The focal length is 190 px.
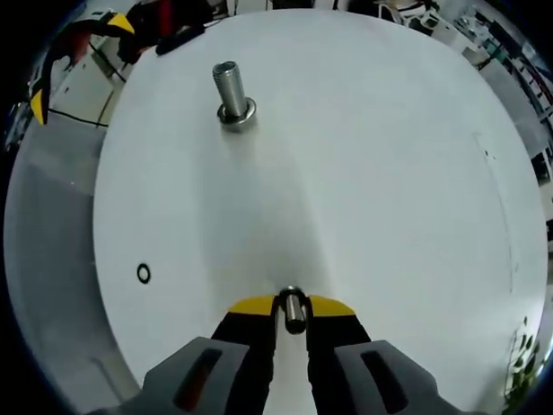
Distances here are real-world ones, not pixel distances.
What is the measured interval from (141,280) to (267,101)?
215 millimetres

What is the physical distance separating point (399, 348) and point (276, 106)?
0.261 m

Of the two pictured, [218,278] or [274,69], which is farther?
[274,69]

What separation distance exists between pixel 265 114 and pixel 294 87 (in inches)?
2.04

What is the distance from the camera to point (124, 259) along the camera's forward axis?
0.463 ft

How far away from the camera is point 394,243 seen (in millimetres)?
136

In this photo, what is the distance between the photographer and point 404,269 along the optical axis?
0.426ft

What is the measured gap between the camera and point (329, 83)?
182 millimetres

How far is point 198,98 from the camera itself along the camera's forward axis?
0.184 meters

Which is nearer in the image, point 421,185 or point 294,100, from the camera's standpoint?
point 421,185

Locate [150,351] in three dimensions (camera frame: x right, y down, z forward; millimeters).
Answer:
(-129, 141, 117)

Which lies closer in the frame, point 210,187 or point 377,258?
point 377,258

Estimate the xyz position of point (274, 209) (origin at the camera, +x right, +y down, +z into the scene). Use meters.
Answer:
(-0.002, 0.002, 0.147)

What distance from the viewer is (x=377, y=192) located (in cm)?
14.7

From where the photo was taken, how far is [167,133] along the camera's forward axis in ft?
0.568

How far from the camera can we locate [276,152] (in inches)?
6.27

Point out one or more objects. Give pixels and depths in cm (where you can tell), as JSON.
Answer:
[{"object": "small upright bolt", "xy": [294, 311]}, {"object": "large upright bolt", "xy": [231, 93], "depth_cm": 12.4}, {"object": "single small washer", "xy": [144, 273], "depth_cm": 13.7}]

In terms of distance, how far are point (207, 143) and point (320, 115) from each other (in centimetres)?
11.2
